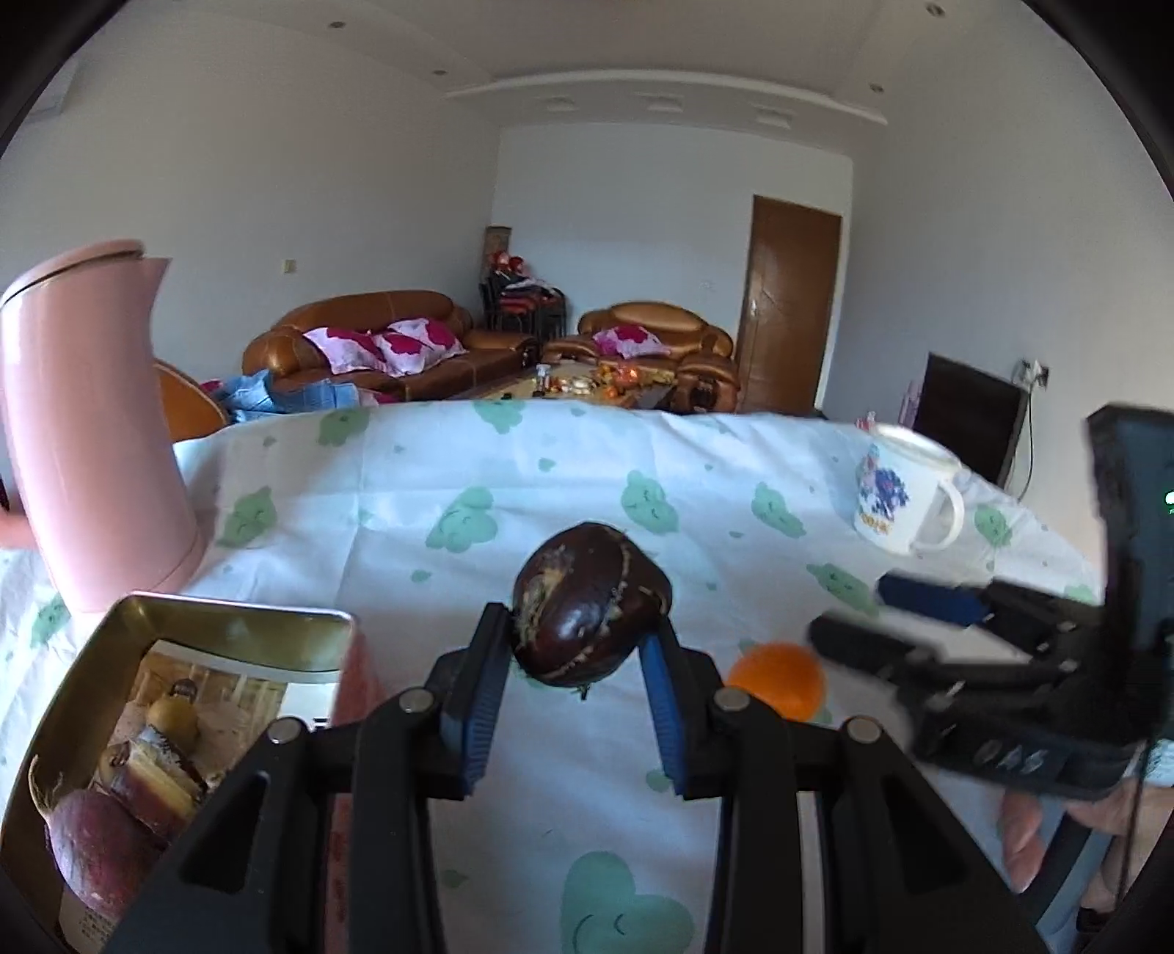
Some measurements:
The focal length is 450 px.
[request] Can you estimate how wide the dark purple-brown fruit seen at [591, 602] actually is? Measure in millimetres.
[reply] 41
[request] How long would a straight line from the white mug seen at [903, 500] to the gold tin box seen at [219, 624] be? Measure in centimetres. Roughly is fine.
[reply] 48
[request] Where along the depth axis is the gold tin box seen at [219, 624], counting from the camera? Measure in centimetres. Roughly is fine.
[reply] 16
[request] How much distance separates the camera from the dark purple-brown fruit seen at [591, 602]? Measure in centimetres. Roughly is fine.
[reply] 10
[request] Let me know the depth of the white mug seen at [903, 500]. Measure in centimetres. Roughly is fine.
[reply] 31
